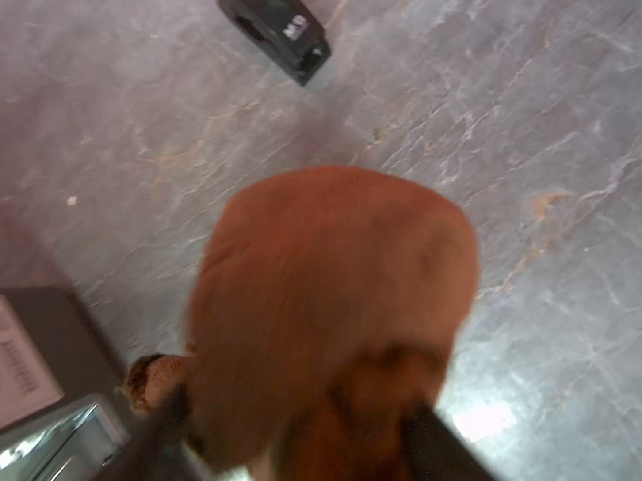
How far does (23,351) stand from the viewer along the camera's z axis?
167mm

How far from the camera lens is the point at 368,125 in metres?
0.20

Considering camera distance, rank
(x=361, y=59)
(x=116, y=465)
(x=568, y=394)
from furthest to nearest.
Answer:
(x=361, y=59) → (x=568, y=394) → (x=116, y=465)

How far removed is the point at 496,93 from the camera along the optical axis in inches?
7.62

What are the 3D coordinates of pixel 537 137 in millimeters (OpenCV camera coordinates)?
(125, -57, 189)

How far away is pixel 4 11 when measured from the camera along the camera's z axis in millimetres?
267

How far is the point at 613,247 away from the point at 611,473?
0.351ft

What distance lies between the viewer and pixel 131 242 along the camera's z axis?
22.5 centimetres

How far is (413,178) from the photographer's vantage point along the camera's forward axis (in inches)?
7.75

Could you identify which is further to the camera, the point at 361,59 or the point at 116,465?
the point at 361,59

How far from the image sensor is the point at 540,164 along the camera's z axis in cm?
18.8

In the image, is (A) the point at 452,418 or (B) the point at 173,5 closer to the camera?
(A) the point at 452,418

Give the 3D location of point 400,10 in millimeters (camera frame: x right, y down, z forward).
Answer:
(52, -145, 205)

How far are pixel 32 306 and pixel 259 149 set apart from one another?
19.4cm

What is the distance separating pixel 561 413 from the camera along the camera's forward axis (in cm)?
17.6

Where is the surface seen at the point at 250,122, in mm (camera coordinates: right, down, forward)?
(-54, -83, 216)

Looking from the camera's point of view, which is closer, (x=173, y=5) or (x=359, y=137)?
(x=359, y=137)

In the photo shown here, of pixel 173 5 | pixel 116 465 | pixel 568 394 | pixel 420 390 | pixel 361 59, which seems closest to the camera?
pixel 116 465

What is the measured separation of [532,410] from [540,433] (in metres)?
0.01

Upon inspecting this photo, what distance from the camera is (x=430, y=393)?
9.1 cm

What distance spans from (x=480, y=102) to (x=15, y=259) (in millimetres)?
392

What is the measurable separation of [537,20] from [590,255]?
133 mm

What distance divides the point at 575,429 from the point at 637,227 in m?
0.10
